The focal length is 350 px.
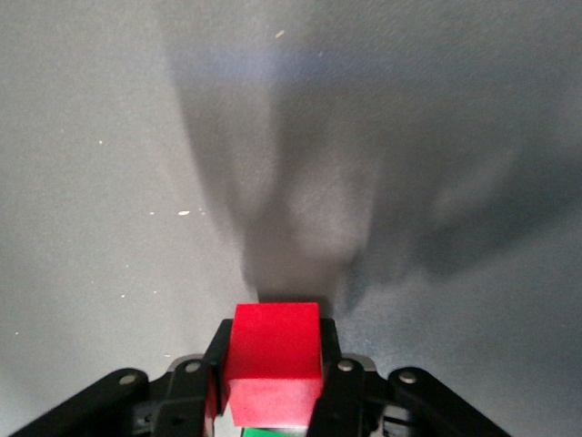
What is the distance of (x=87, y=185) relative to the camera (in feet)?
0.466

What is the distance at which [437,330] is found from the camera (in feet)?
0.502

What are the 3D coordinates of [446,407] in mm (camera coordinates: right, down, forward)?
(41, 51, 94)

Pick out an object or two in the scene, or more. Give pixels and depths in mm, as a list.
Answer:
- red cube [274,350]: 126 mm

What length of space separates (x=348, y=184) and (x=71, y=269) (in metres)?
0.146

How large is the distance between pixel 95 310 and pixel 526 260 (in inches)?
8.14

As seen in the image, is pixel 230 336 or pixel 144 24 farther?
pixel 230 336

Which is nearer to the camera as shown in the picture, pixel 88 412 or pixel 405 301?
pixel 88 412

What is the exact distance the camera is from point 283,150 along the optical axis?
0.387 feet

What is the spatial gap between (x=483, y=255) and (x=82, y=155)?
0.508ft

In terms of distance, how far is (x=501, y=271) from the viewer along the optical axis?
13.0 centimetres

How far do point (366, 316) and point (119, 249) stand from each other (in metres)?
0.116

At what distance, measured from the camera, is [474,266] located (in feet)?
0.429

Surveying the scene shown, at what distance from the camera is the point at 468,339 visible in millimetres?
153

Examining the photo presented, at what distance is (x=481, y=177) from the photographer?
111 mm

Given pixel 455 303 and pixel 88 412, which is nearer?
pixel 88 412

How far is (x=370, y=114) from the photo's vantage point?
10.6 cm

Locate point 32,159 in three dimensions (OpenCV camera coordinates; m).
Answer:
(-0.104, -0.024, 0.139)
